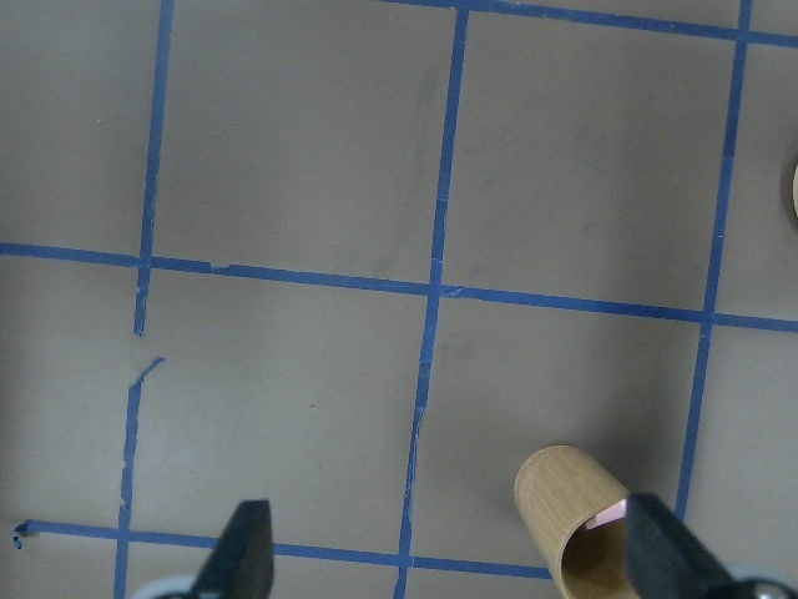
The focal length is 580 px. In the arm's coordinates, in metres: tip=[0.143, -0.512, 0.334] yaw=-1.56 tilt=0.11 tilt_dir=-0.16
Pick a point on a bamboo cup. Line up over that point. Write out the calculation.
Bamboo cup: at (564, 487)
Where the gripper would land: (409, 366)
Gap right in the image ≈ 0.109 m
Gap up in the image ≈ -0.082 m
Image right, in the arm's axes = (cos(yaw), sin(yaw)) = (cos(-1.56), sin(-1.56)) = (0.011, -1.000)
Image up, in the arm's axes = (-sin(yaw), cos(yaw)) = (1.000, 0.011)
Move = gap right * image right + gap up * image up = 0.109 * (0.011, -1.000) + (-0.082) * (1.000, 0.011) = (-0.081, -0.110) m
Goal = tip + move = (0.143, -0.512) + (-0.081, -0.110) = (0.062, -0.622) m
Length of the move = sqrt((-0.081)^2 + (-0.110)^2) = 0.137 m
Lined up already (within 0.02 m)? 0.137 >= 0.02, so no
